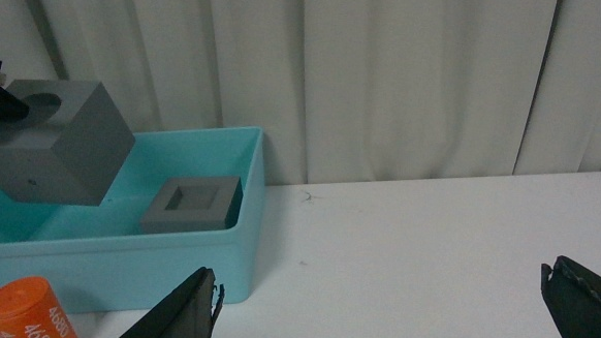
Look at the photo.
the cylinder near (x=37, y=334) relative offset (hand frame) (centimeters) ... left 25, then down 21, then forward 15
the blue box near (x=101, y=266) left or right of hand ... left
the square-recess cube near (x=189, y=204) horizontal side vs hand ... left
TCP to the square-recess cube near (x=189, y=204) along tool axis (centimeters) ... 31
